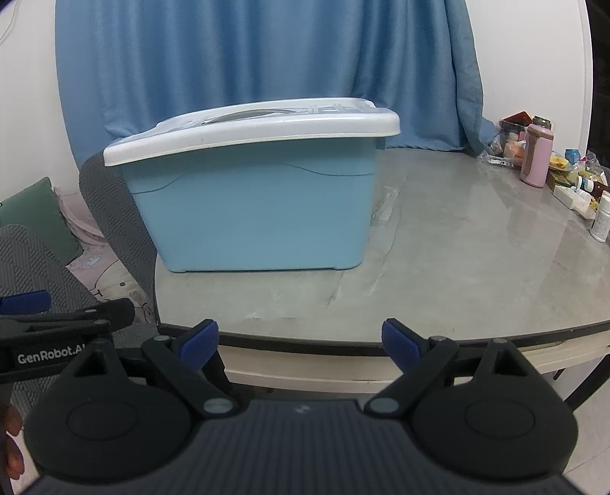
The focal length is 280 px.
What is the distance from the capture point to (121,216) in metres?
0.703

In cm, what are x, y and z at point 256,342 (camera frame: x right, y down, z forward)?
(-4.5, 8.2, 26.4)

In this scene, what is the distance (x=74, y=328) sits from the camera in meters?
0.102

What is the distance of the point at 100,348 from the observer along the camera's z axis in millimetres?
71

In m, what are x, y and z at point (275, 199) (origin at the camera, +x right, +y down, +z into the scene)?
(-0.026, -0.054, 0.263)

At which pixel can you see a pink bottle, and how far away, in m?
[538, 156], 0.501 m

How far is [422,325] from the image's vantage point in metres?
0.253

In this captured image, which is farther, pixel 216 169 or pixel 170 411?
pixel 216 169

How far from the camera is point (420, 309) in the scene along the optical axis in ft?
0.888

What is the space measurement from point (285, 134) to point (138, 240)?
71.3cm

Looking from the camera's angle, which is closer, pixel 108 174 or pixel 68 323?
pixel 68 323

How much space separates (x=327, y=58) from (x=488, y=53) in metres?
0.579

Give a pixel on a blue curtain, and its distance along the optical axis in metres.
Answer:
[267, 57], 0.694 metres

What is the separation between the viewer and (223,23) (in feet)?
2.079

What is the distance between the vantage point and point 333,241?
303 mm

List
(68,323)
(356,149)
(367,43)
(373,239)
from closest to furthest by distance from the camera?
(68,323) → (356,149) → (373,239) → (367,43)

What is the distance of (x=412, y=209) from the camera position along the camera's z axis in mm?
454

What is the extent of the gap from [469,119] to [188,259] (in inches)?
32.79

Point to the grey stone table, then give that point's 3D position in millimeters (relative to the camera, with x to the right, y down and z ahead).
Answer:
(458,267), at (193, 12, 320)

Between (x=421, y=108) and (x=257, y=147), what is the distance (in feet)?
2.465
